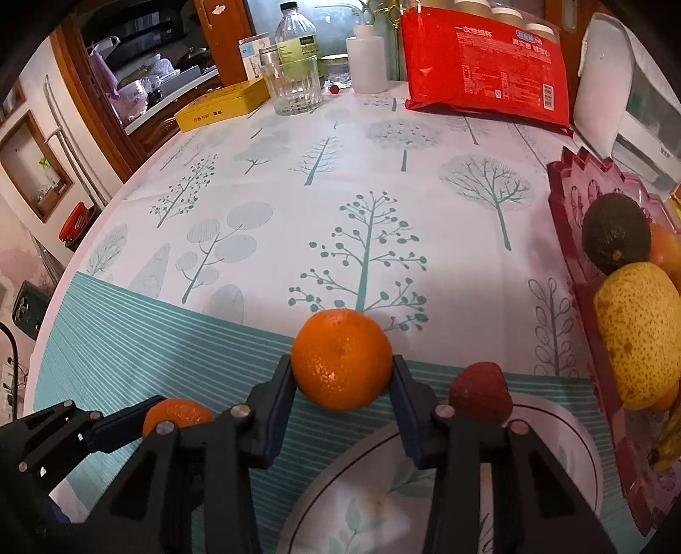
For the surface at [488, 168] versus the surface at [447, 314], the deeper object is the surface at [488, 168].
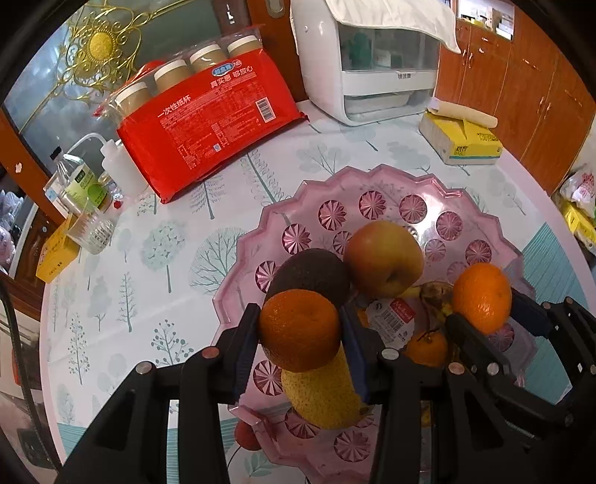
For the surface at [474, 207] versus the surface at [281, 427], the deeper object is the surface at [474, 207].
